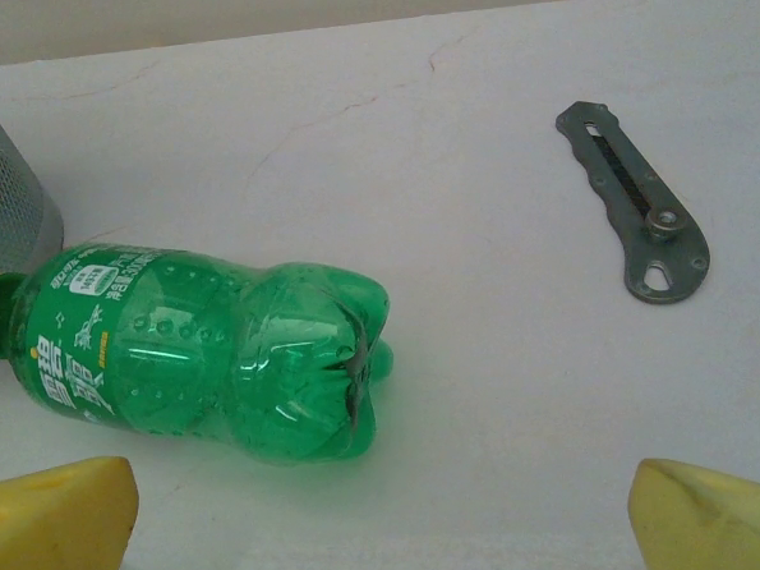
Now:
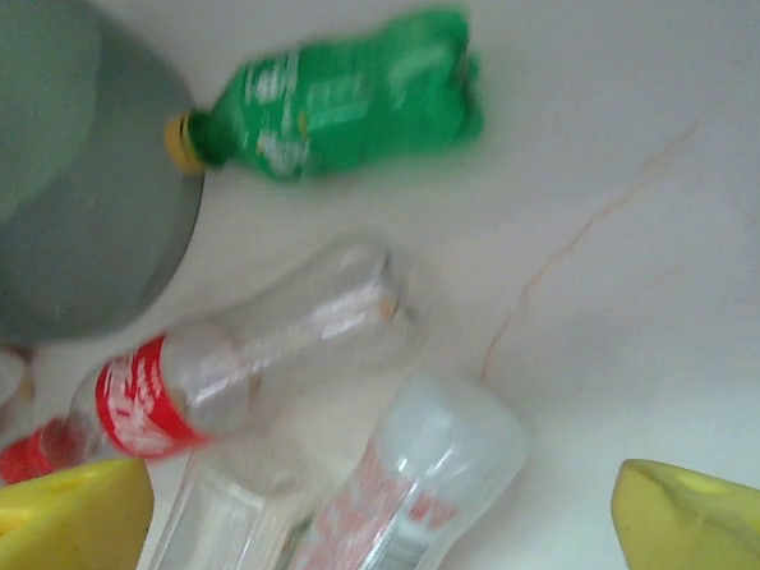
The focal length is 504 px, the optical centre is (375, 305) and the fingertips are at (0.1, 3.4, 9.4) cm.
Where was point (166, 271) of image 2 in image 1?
out of view
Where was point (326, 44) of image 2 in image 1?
[195, 258]
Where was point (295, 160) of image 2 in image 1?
[79, 386]
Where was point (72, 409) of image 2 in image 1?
out of view
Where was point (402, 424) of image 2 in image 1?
out of view
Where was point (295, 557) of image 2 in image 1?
out of view
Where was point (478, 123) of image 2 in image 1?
[362, 442]
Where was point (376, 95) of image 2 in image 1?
[221, 348]
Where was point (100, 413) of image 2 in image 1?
out of view
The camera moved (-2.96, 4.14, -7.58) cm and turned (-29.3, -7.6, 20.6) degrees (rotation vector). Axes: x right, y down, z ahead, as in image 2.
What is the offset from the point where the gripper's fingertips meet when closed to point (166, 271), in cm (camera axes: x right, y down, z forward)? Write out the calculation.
Match in image 1: out of view, so can't triangulate
Depth ≈ 30.3 cm
Right of the camera = (x − centre x) × depth / focal length = (166 − 375) × 30.3 / 504 = -12.6 cm
Down from the camera = (y − centre y) × depth / focal length = (271 − 305) × 30.3 / 504 = -2.0 cm
Offset = (right, down, depth) − fingertips = (-12.6, -2.0, 30.3) − (0.1, 3.4, 9.4) = (-12.7, -5.4, 20.9) cm
Is that point where the fingertips would close? no
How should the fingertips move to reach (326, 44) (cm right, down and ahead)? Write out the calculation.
Match in image 1: (195, 258)
Lens distortion: small
Corrected for the turn = (195, 258) rotated by (29.3, 7.6, -20.6) degrees = (189, 43)
Disparity in x = 189 − 326 = -137 px
Pixels from centre = 189 − 375 = -186 px
Depth = (focal length × move right − pixels from centre × move ahead) / disparity = (504 × (-2.96) − (-186) × (-7.58)) / (-137) = (-1491.84 − 1409.88) / (-137) = -2901.72 / (-137) = 21.2 cm
Right of the camera = (x − centre x) × depth / focal length = (326 − 375) × 21.2 / 504 = -2.1 cm
Down from the camera = (y − centre y) × depth / focal length = (44 − 305) × 21.2 / 504 = -11.0 cm
Offset = (right, down, depth) − fingertips = (-2.1, -11.0, 21.2) − (0.1, 3.4, 9.4) = (-2.2, -14.4, 11.8) cm
Is that point where the fingertips would close? no
